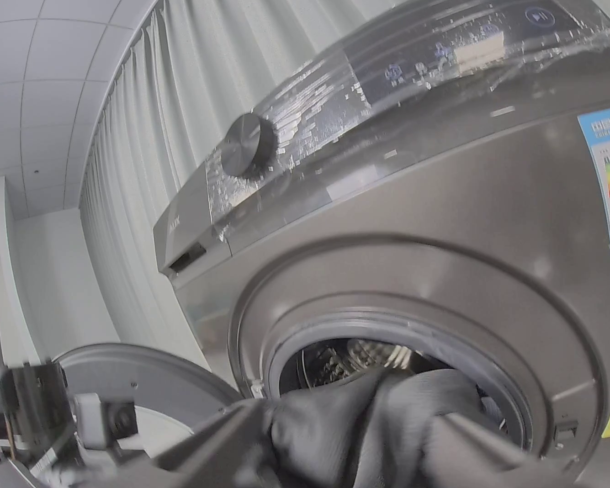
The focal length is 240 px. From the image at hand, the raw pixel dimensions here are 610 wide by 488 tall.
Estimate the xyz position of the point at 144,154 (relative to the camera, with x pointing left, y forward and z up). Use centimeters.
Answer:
(106.8, 140.9, 61.4)

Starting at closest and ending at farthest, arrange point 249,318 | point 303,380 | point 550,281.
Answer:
point 550,281
point 249,318
point 303,380

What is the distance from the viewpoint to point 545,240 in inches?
3.93

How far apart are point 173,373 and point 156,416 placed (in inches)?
2.85

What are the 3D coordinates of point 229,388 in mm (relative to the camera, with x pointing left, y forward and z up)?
(119, 310, -212)

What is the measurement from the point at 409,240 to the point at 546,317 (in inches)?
4.43

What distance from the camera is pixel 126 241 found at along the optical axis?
182.3cm

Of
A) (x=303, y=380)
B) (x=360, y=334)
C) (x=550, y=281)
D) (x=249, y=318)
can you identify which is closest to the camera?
(x=550, y=281)

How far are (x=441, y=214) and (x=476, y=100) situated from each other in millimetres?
75

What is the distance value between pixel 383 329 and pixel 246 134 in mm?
204

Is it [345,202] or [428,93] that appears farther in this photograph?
[345,202]

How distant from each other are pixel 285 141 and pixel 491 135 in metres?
0.146

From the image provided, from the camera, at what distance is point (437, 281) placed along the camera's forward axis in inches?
5.92

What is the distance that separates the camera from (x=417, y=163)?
0.454 feet

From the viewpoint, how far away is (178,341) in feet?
4.984

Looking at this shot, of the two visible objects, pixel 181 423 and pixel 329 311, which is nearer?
pixel 329 311

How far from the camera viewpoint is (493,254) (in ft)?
0.399

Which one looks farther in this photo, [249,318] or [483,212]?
[249,318]

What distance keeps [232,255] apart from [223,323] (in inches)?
4.50

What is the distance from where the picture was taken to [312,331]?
22.2cm

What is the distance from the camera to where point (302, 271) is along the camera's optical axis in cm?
21.9

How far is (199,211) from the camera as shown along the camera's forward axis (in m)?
0.275

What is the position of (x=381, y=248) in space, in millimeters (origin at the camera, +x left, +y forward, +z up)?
(-56, 169, -3)
